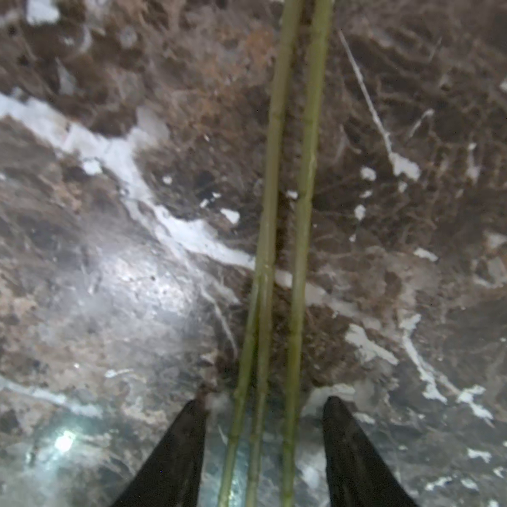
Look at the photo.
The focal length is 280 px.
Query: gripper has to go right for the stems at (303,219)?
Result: yes
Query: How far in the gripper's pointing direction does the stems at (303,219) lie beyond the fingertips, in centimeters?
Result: roughly 1.8 centimeters
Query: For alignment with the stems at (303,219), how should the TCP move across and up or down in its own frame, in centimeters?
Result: right by 1.1 centimeters, then up by 5.8 centimeters
